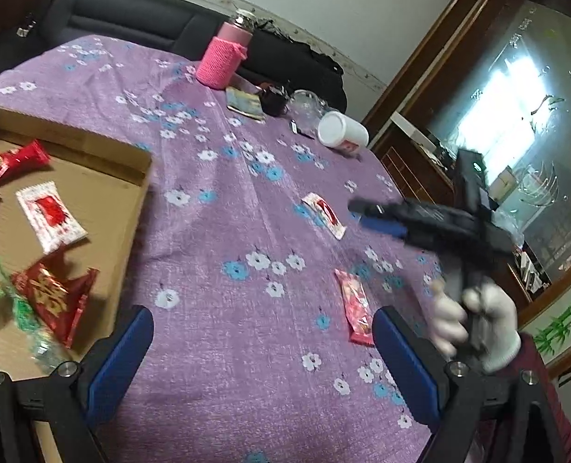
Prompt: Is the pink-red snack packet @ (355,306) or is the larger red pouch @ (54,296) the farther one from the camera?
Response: pink-red snack packet

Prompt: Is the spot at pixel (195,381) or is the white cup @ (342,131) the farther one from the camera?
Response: white cup @ (342,131)

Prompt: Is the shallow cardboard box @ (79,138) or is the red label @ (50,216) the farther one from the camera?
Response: shallow cardboard box

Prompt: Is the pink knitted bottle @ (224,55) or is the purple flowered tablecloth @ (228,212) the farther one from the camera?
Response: pink knitted bottle

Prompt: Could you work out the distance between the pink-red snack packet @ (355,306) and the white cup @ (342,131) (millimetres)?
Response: 428

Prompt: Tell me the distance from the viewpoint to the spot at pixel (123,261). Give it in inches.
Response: 6.4

